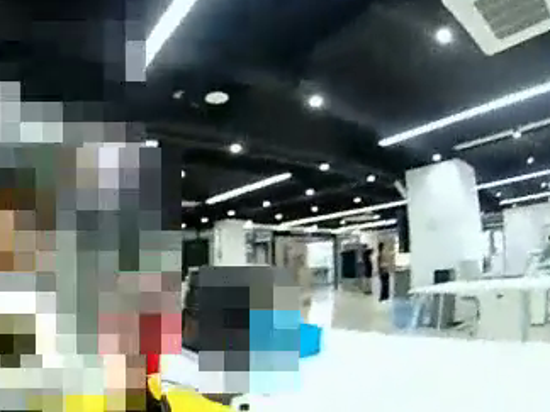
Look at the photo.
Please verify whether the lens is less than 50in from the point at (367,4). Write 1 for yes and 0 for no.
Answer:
0
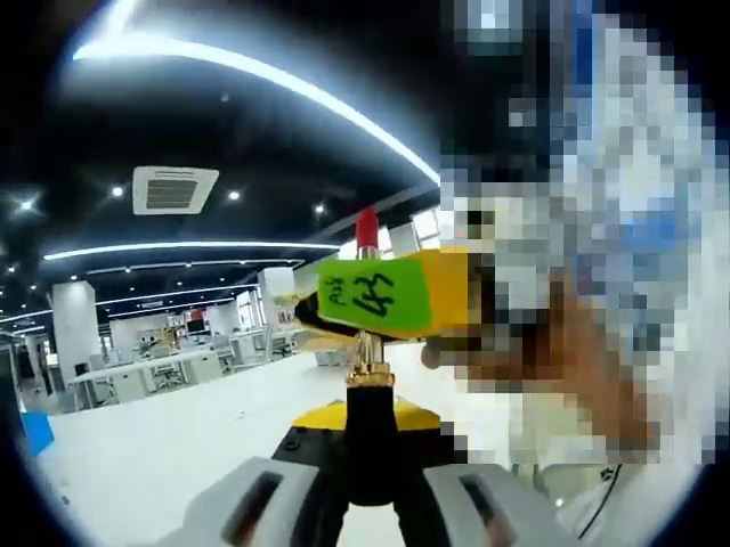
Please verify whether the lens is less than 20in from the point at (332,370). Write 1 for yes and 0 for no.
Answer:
0
